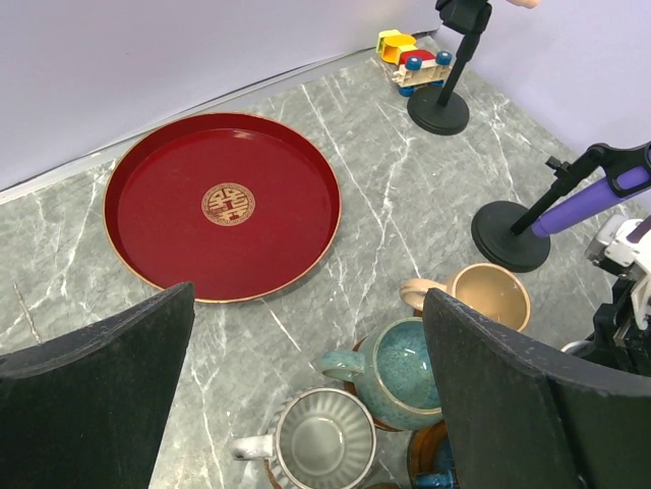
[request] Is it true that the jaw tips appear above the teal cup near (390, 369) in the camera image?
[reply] Yes.
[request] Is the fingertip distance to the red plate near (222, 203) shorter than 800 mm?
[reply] Yes
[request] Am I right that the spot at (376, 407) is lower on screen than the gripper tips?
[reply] Yes.
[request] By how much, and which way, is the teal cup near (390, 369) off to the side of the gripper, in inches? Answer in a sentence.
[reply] The left/right gap between the gripper fingers and the teal cup near (390, 369) measures 3.1 in right.
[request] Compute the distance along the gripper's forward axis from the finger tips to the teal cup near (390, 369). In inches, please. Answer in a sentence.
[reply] The gripper's remaining advance to be level with the teal cup near (390, 369) is 3.8 in.
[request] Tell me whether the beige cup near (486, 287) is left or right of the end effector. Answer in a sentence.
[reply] Compared with the jaws, the beige cup near (486, 287) is off to the right.
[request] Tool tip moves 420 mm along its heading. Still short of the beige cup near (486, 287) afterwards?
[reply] No
